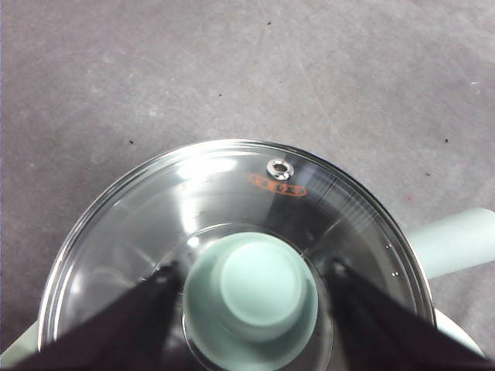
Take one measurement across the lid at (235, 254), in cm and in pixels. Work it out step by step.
Real size ≈ 15.6 cm
Endpoints: (58, 253), (413, 256)
Apparent size = √((413 − 58)² + (256 − 253)²) = 355 px
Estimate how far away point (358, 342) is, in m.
0.094
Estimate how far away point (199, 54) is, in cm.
39.1
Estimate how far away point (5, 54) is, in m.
0.362
